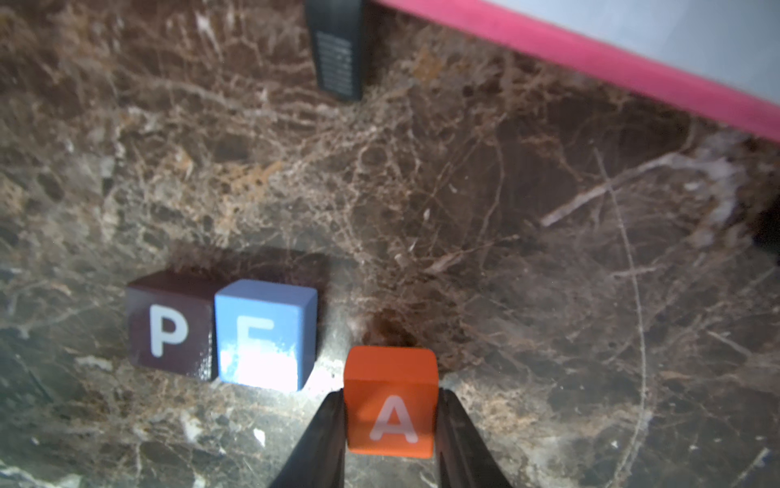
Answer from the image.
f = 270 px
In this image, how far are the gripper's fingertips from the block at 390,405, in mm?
13 mm
